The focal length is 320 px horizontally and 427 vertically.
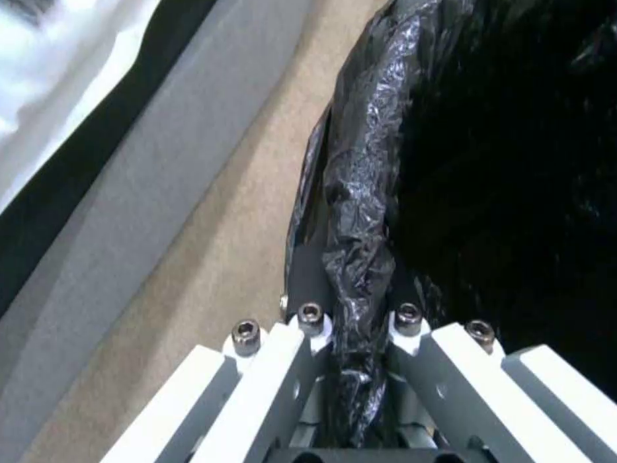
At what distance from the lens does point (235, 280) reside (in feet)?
1.664

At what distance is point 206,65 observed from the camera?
0.469 metres

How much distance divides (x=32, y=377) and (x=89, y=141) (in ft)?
0.820

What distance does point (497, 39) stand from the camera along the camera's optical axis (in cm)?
15.7

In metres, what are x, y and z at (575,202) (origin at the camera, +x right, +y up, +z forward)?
(0.162, 0.013, 0.193)

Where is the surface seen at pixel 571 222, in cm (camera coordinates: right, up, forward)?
(16.4, 0.4, 19.9)

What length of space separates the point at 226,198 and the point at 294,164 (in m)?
0.129

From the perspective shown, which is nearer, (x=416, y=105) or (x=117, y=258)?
(x=416, y=105)

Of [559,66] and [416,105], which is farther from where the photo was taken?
[559,66]

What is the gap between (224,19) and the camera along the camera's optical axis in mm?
476

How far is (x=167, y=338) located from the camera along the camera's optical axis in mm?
480

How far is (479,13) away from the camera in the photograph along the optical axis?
0.471 feet

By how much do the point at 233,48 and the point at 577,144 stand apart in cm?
46.3

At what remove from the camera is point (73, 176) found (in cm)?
32.2

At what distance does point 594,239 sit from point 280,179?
0.451 metres

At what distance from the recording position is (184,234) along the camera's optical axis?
548 mm

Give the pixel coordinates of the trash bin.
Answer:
(364,211)

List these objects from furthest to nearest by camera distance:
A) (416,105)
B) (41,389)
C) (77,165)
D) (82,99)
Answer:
(41,389)
(77,165)
(82,99)
(416,105)
